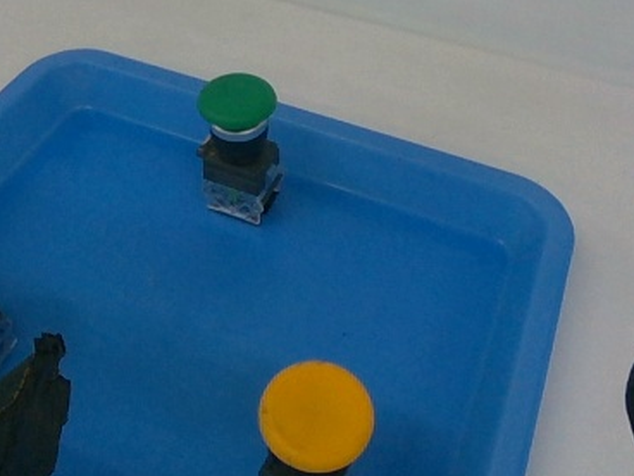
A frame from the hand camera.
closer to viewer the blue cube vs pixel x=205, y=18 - Not found.
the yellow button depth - 9.1 inches.
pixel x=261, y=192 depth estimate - 14.1 inches.
